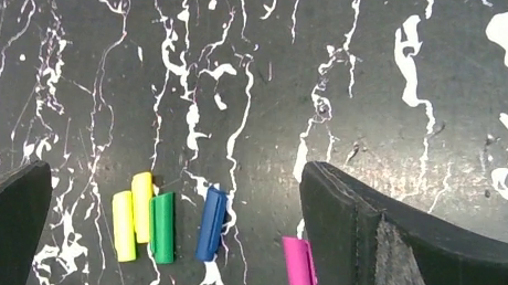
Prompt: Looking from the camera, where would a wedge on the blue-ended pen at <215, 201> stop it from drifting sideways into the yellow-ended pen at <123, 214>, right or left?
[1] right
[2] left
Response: 2

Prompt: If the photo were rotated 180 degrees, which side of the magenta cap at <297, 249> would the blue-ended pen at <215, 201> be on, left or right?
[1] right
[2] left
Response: 1

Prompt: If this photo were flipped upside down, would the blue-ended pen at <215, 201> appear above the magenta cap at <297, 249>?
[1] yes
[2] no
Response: 2

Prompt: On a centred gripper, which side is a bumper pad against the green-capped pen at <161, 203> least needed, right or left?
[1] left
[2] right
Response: 2

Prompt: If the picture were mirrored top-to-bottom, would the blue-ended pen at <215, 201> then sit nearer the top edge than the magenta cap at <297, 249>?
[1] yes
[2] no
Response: 2

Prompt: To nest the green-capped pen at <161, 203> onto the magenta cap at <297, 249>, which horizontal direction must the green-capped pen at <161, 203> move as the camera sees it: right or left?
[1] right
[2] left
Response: 1

